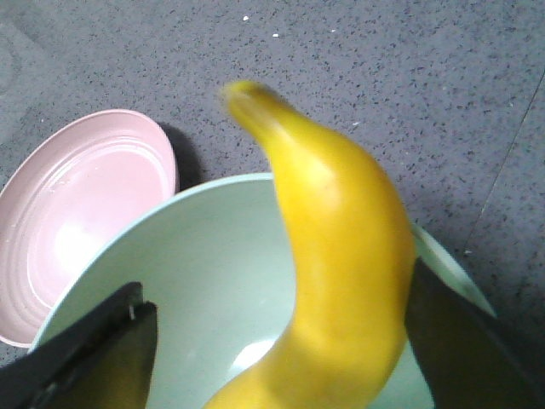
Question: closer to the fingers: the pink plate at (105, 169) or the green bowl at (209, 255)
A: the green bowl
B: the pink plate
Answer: A

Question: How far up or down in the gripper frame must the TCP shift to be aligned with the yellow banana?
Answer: 17 mm down

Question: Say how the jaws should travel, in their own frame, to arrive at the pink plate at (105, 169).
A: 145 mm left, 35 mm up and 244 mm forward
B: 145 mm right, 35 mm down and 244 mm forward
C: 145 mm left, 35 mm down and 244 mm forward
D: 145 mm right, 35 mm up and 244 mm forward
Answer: C

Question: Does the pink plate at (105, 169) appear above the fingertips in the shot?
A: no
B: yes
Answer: B

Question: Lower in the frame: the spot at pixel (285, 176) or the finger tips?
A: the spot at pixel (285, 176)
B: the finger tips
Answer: B

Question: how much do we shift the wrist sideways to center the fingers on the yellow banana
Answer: 17 mm right

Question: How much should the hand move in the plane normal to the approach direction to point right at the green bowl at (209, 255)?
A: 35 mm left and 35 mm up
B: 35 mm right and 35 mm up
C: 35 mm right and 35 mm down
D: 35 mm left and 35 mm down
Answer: D

